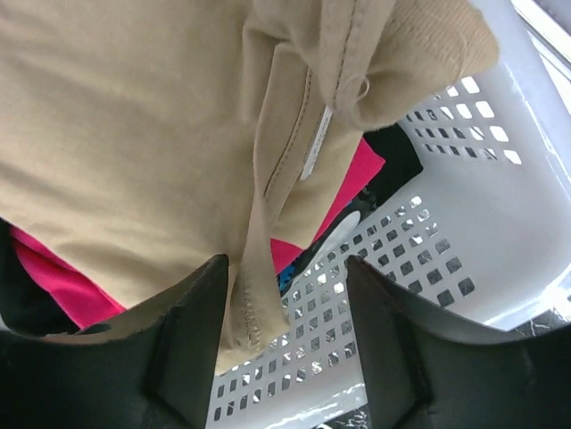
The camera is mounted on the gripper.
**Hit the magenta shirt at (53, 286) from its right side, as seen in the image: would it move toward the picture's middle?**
No.

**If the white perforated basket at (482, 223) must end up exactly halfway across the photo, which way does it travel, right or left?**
Left.

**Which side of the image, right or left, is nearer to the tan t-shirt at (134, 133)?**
Left.

